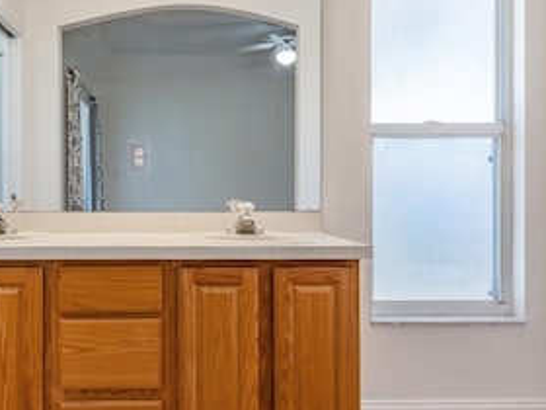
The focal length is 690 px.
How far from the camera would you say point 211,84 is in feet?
8.86

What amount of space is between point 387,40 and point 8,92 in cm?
157

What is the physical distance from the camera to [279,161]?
2752mm

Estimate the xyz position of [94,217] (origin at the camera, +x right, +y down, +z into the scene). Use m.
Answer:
(-0.71, 0.05, 2.66)

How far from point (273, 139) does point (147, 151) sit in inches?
19.8

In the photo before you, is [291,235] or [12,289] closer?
[12,289]

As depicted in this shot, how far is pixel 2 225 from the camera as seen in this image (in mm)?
2407

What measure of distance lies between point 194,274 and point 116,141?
0.80 metres

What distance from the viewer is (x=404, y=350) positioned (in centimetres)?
289

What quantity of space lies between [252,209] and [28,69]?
104 cm

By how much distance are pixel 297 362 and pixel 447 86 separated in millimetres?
1449

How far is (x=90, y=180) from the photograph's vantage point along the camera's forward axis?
2.64 m

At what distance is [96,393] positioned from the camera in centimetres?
208

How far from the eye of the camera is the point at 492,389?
294 centimetres

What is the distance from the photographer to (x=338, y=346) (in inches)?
85.3

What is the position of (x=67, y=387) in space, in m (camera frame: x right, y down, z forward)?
(-0.63, 0.56, 2.05)

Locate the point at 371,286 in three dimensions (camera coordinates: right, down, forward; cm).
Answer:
(38, 32, 288)

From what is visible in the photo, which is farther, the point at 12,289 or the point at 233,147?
the point at 233,147

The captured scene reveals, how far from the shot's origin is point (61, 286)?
2.05m

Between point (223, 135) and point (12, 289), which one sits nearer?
point (12, 289)

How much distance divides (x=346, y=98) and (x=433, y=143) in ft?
1.49
